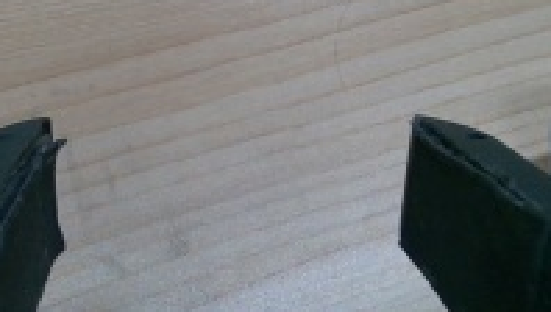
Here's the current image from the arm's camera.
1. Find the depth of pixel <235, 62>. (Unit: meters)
0.183m
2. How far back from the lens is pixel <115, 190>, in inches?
6.2in
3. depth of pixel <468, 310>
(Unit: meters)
0.091m
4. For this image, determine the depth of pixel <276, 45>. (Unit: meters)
0.189m
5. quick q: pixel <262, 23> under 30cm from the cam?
yep
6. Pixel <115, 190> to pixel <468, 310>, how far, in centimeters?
9.5cm
